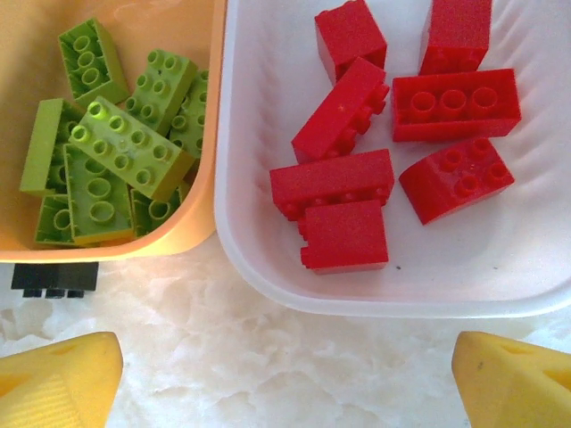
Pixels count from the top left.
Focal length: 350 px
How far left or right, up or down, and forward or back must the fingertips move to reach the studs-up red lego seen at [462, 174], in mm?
right by 93 millimeters, up by 13 millimeters and forward by 106 millimeters
